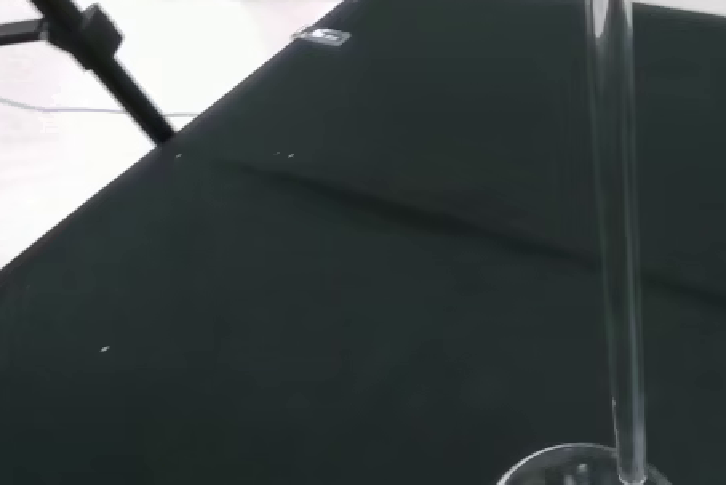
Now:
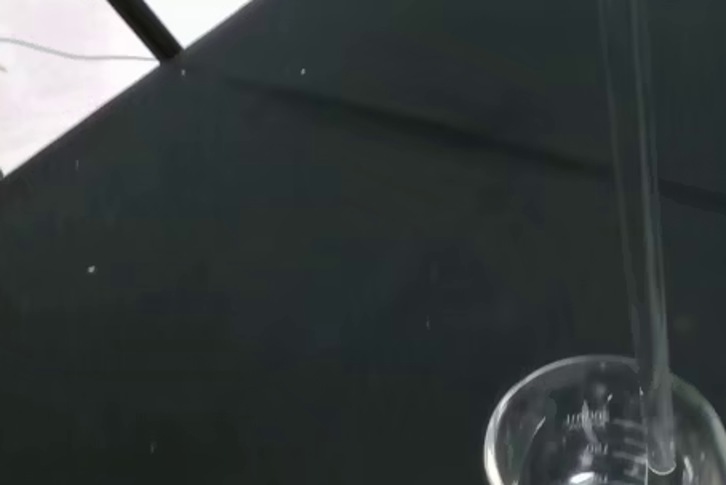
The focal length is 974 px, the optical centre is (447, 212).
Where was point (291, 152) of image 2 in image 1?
[285, 236]
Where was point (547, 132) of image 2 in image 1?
[518, 217]
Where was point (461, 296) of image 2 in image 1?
[446, 374]
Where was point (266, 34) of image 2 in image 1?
[255, 119]
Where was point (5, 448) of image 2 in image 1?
out of view
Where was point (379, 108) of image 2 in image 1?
[364, 192]
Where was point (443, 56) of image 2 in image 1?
[421, 143]
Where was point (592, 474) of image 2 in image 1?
out of view
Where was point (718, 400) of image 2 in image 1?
[676, 469]
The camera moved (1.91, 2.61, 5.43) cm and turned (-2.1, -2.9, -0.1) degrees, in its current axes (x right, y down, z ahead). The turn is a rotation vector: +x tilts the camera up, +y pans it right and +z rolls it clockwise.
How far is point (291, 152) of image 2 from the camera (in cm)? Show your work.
Match in image 1: (285, 236)
Lens distortion: small
Corrected for the turn = (285, 236) rotated by (2.1, 2.9, 0.1) degrees = (335, 200)
Parallax in y = 200 − 152 = 48 px
Pixels from centre = 200 − 212 = -12 px
Depth = (focal length × move down − pixels from centre × move ahead) / parallax = (974 × 2.61 − (-12) × 5.43) / 48 = (2542.14 − (-65.16)) / 48 = 2607.3 / 48 = 54.3 cm
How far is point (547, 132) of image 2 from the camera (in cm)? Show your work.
Match in image 1: (518, 217)
Lens distortion: small
Corrected for the turn = (518, 217) rotated by (2.1, 2.9, 0.1) degrees = (568, 181)
Parallax in y = 181 − 132 = 49 px
Pixels from centre = 181 − 212 = -31 px
Depth = (focal length × move down − pixels from centre × move ahead) / parallax = (974 × 2.61 − (-31) × 5.43) / 49 = (2542.14 − (-168.33)) / 49 = 2710.47 / 49 = 55.3 cm
